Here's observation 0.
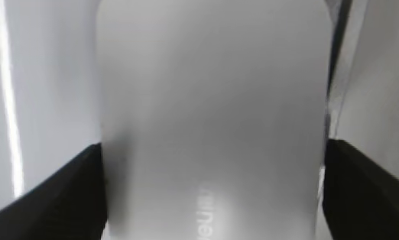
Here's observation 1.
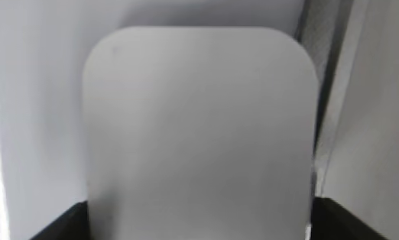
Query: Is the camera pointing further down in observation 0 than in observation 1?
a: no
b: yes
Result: b
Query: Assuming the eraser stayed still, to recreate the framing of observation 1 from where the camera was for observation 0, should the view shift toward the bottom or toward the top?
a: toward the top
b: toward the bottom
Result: a
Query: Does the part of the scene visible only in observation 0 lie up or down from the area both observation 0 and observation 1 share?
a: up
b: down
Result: b
